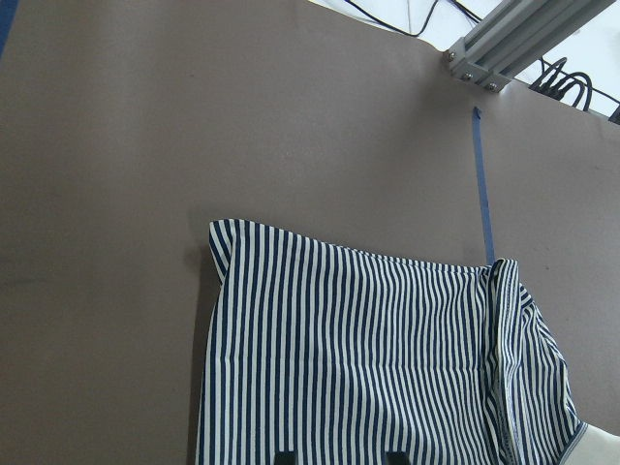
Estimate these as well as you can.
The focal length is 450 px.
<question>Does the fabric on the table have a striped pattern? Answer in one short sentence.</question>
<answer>Yes, the fabric is striped.</answer>
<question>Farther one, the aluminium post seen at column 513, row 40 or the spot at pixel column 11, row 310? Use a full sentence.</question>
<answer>Of the aluminium post seen at column 513, row 40 and the spot at pixel column 11, row 310, the one with the larger depth is the aluminium post seen at column 513, row 40.</answer>
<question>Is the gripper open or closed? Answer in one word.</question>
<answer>Open</answer>
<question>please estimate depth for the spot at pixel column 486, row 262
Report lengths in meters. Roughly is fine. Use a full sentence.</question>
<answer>Measured from the camera, the spot at pixel column 486, row 262 is 0.41 meters away.</answer>
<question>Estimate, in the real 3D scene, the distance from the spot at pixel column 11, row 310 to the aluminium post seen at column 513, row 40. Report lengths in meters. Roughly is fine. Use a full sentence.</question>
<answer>As the crow flies, the spot at pixel column 11, row 310 to the aluminium post seen at column 513, row 40 is 0.44 meters.</answer>
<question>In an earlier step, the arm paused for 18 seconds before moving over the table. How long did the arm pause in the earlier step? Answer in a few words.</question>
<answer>18 seconds</answer>
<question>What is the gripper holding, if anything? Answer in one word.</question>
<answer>Nothing</answer>
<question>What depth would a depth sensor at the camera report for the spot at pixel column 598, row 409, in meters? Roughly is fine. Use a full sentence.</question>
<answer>The z-distance from the camera to the spot at pixel column 598, row 409 is 0.41 meters.</answer>
